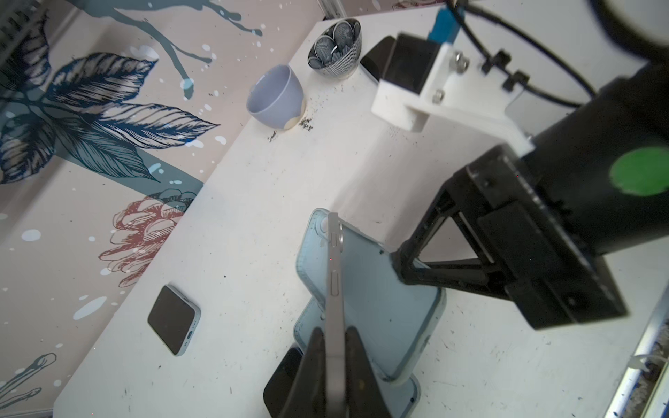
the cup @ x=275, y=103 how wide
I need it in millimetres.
125 millimetres
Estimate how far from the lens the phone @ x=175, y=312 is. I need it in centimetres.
43.7 centimetres
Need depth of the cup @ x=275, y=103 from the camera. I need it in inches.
16.8 inches
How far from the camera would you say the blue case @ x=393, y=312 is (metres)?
0.168 metres
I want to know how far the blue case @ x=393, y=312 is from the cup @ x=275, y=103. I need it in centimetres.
38.5 centimetres
